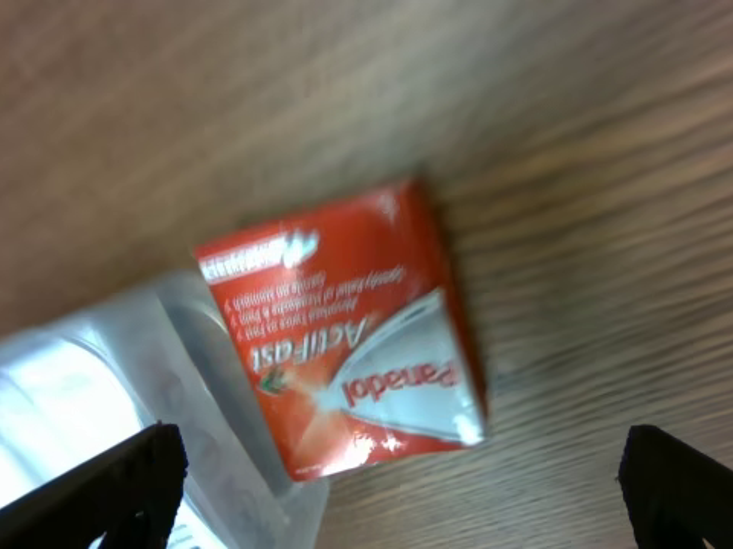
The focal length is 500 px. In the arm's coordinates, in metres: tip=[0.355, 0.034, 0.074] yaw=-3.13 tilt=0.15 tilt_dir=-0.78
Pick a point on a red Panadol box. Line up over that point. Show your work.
Red Panadol box: at (330, 281)
Where the gripper would land: (415, 338)
Error right in the image ≈ -0.024 m
Error up in the image ≈ 0.017 m
Image right, in the arm's axes = (cos(yaw), sin(yaw)) = (cos(-3.13), sin(-3.13)) = (-1.000, -0.012)
Image up, in the arm's axes = (-sin(yaw), cos(yaw)) = (0.012, -1.000)
Move = error right × image right + error up × image up = -0.024 × (-1.000, -0.012) + 0.017 × (0.012, -1.000) = (0.024, -0.017) m
Target = tip + move = (0.355, 0.034) + (0.024, -0.017) = (0.379, 0.017) m
Length of the move = √(0.024² + (-0.017)²) = 0.029 m
Already lined up (within 0.02 m)? 0.029 ≥ 0.02, so no
